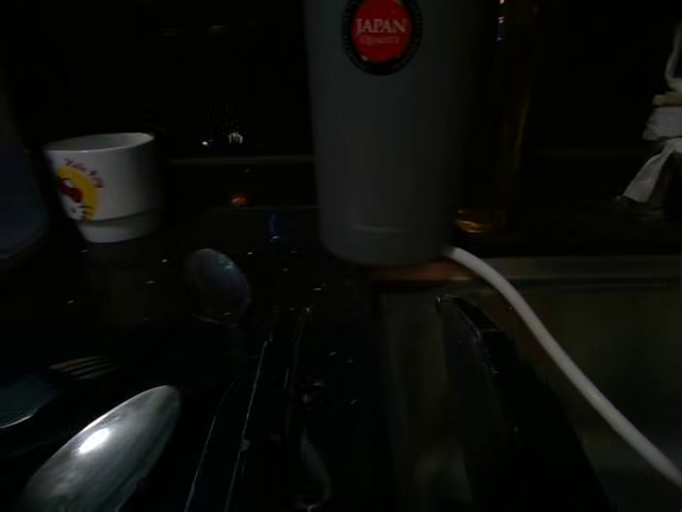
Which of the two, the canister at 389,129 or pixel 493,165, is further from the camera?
pixel 493,165
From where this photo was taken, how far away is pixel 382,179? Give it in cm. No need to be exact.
29 centimeters
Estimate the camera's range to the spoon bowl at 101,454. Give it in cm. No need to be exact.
15 centimeters
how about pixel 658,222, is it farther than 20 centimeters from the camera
yep
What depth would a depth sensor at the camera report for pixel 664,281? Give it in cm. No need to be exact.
34 centimeters
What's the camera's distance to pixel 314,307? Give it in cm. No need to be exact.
27 centimeters
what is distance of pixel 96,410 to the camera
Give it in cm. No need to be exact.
19 centimeters
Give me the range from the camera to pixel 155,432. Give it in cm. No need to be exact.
16 centimeters
